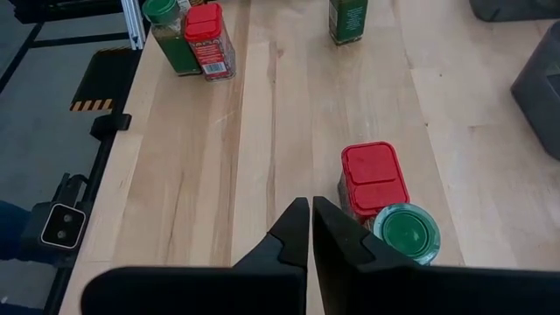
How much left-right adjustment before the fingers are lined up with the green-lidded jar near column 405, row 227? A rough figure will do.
75 millimetres to the right, more or less.
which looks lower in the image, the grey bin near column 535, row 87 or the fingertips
In the image, the fingertips appear lower than the grey bin near column 535, row 87.
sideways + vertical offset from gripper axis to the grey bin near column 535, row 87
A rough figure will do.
Adjust 274 millimetres to the right and 20 millimetres up.
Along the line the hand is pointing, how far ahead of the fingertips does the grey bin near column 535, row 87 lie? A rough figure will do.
The grey bin near column 535, row 87: 227 millimetres.
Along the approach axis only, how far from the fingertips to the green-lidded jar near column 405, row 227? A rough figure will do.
71 millimetres.
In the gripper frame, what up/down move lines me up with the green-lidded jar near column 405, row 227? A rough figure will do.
The up/down move of the end effector in its own frame that lines it up with the green-lidded jar near column 405, row 227 is 57 millimetres down.
